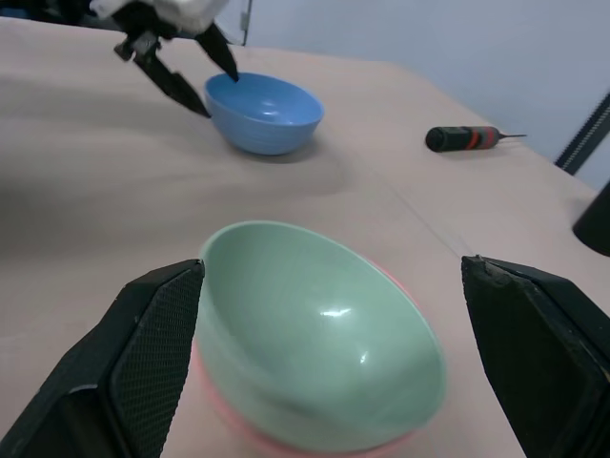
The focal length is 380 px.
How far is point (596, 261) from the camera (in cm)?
42.8
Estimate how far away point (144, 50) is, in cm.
30.9
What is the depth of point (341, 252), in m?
0.240
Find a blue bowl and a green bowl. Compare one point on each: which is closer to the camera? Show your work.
Blue bowl: at (274, 129), depth ≈ 36.1 cm
Green bowl: at (316, 347), depth ≈ 22.8 cm
Compare the depths: 22.8 < 36.1
Closer: green bowl
